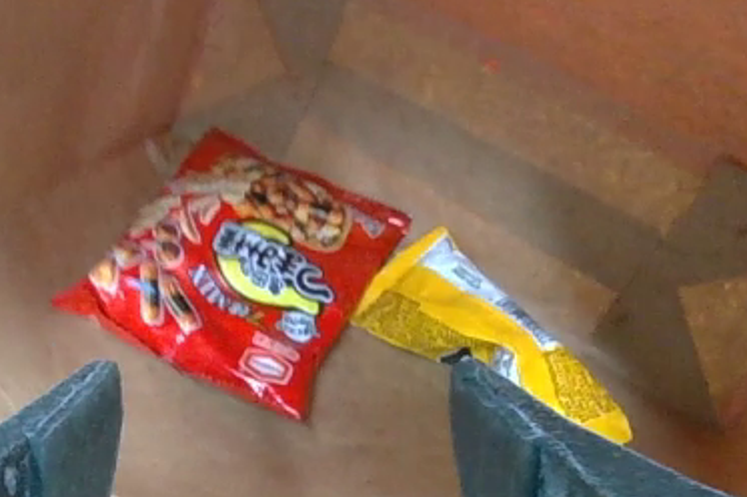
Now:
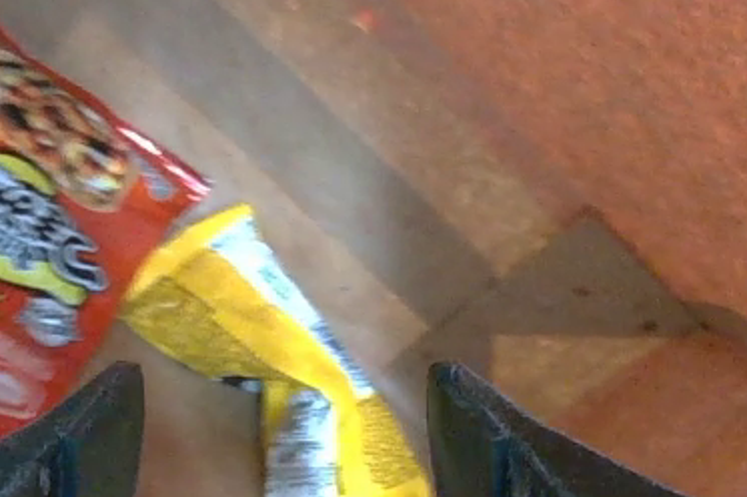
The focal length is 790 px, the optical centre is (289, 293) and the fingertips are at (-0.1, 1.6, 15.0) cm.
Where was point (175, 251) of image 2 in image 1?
[393, 271]
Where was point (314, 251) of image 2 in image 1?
[503, 251]
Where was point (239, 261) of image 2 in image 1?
[439, 267]
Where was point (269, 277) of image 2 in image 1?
[463, 274]
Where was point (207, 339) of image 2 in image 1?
[418, 326]
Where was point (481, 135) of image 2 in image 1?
[608, 123]
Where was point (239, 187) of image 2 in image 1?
[433, 215]
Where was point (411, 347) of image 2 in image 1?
[605, 314]
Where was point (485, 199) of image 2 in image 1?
[630, 174]
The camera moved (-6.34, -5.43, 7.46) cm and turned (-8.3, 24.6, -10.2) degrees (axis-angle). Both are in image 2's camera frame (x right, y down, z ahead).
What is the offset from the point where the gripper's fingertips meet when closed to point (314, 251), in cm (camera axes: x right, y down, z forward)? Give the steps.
In image 1: (503, 251)
Lens distortion: small
Without the rotation = (503, 251) rotated by (8.3, -24.6, 10.2) degrees = (174, 144)
Parallax in x = 174 − 314 = -140 px
Pixels from centre = 174 − 289 = -115 px
Depth = (focal length × move right − pixels from centre × move ahead) / parallax = (790 × (-6.34) − (-115) × 7.46) / (-140) = (-5008.6 − (-857.9)) / (-140) = -4150.7 / (-140) = 29.6 cm
Right of the camera = (x − centre x) × depth / focal length = (314 − 289) × 29.6 / 790 = 0.9 cm
Down from the camera = (y − centre y) × depth / focal length = (251 − 293) × 29.6 / 790 = -1.6 cm
Offset = (right, down, depth) − fingertips = (0.9, -1.6, 29.6) − (-0.1, 1.6, 15.0) = (1.0, -3.2, 14.6) cm
Between the fingers? no
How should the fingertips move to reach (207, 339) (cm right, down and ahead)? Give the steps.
In image 1: (418, 326)
Lens distortion: small
Without the rotation = (418, 326) rotated by (8.3, -24.6, 10.2) degrees = (76, 201)
Parallax in y = 201 − 339 = -138 px
Pixels from centre = 201 − 293 = -92 px
Depth = (focal length × move down − pixels from centre × move ahead) / parallax = (790 × (-5.43) − (-92) × 7.46) / (-138) = (-4289.7 − (-686.32)) / (-138) = -3603.38 / (-138) = 26.1 cm
Right of the camera = (x − centre x) × depth / focal length = (207 − 289) × 26.1 / 790 = -2.7 cm
Down from the camera = (y − centre y) × depth / focal length = (339 − 293) × 26.1 / 790 = 1.5 cm
Offset = (right, down, depth) − fingertips = (-2.7, 1.5, 26.1) − (-0.1, 1.6, 15.0) = (-2.6, -0.1, 11.1) cm
Between the fingers? no
